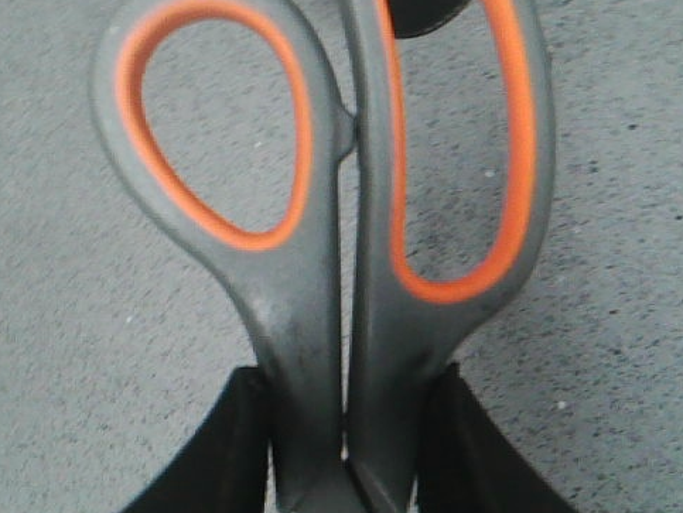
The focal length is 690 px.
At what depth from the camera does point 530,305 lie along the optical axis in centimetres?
33.2

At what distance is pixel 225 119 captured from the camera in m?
0.424

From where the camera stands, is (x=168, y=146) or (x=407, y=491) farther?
(x=168, y=146)

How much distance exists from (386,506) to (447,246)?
0.247 meters

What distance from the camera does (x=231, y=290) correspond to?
0.112 meters

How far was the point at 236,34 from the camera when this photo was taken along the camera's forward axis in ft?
1.407

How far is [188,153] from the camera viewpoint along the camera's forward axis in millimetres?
432

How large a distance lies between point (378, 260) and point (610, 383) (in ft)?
0.784

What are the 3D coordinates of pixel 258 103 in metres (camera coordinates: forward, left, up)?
(0.415, 0.050, 0.092)

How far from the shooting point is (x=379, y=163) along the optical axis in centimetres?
11.1

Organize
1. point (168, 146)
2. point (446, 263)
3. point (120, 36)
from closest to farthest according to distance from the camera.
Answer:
point (120, 36) < point (446, 263) < point (168, 146)

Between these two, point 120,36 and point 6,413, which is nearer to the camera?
point 120,36

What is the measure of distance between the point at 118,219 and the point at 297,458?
0.368 meters

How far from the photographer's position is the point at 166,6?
104 mm

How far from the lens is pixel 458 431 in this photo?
3.65 inches

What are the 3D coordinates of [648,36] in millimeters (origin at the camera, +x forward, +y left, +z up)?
(323, -144, 103)

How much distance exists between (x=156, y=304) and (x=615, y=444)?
0.875 ft

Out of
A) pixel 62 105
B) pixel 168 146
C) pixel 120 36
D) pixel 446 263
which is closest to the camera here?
pixel 120 36

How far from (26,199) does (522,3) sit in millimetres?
448

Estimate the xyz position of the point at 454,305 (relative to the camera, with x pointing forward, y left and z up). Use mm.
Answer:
(112, -18, -8)

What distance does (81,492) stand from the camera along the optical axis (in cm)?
43.3

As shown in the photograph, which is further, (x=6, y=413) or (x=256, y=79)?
(x=6, y=413)

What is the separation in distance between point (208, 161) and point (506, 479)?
1.202 ft
